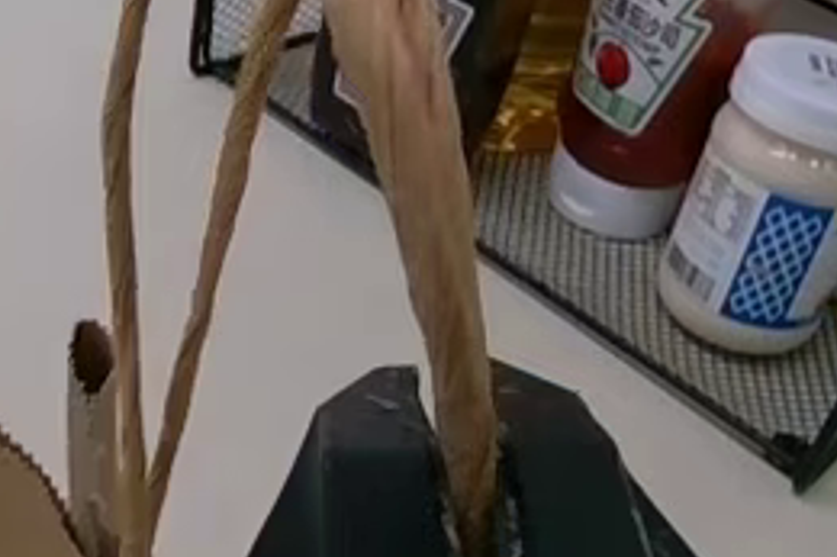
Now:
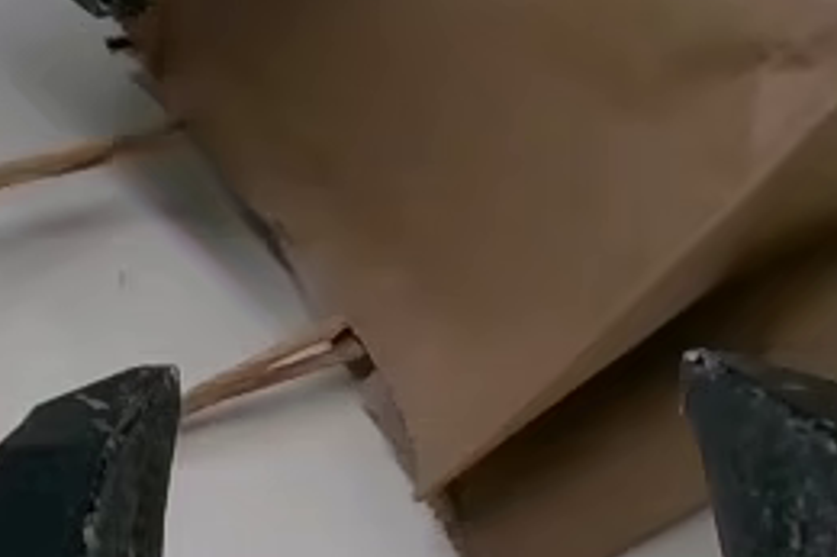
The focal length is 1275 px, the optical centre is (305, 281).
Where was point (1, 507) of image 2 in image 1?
on the gripper
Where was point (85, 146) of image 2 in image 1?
out of view
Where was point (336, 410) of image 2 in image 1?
out of view
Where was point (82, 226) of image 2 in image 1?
out of view
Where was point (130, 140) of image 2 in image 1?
out of view
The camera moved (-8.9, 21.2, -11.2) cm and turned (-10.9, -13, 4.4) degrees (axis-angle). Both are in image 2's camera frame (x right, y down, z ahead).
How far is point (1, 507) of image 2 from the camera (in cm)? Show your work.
Match in image 1: it moves with the camera, so can't triangulate
Depth by eye ≈ 7.4 cm
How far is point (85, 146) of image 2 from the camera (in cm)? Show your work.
Match in image 1: out of view, so can't triangulate
Depth by eye ≈ 31.7 cm
